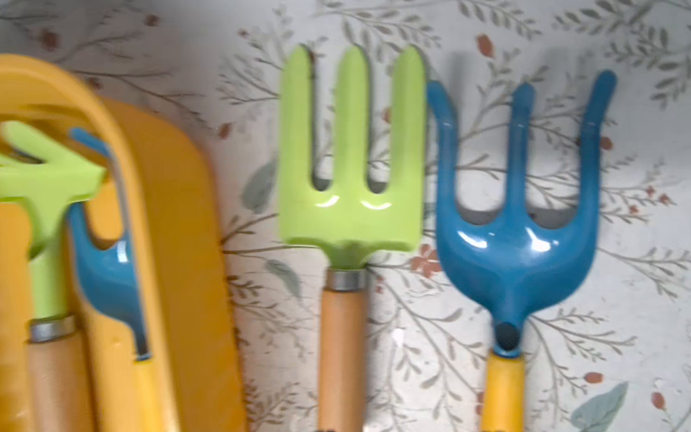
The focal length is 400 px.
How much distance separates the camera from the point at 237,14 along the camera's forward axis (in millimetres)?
213

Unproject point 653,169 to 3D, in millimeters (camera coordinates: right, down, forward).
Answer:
(140, -20, 163)

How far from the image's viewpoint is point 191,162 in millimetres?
208

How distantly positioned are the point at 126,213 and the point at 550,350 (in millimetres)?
191

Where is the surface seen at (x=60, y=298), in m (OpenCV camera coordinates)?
(-0.150, 0.042, 0.246)

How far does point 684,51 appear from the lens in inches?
6.09

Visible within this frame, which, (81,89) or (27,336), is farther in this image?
(27,336)

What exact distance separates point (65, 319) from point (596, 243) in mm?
276

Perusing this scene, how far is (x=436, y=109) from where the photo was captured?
0.613ft

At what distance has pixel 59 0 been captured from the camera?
0.239 meters

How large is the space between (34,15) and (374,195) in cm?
20.1

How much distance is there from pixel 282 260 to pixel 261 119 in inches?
2.68

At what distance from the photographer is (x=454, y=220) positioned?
0.617 ft

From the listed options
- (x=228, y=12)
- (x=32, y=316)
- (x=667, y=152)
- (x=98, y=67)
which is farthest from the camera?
(x=32, y=316)

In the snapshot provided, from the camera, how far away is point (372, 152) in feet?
0.660

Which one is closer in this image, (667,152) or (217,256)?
(667,152)

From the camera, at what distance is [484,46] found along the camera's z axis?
180 millimetres

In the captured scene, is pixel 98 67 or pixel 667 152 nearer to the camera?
pixel 667 152

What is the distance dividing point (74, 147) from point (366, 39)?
157 mm

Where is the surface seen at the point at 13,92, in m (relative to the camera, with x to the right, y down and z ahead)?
(-0.136, -0.048, 0.196)

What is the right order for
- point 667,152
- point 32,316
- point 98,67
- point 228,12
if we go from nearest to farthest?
point 667,152 → point 228,12 → point 98,67 → point 32,316

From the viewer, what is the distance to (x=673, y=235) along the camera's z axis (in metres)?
0.163

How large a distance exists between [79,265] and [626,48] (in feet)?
0.958
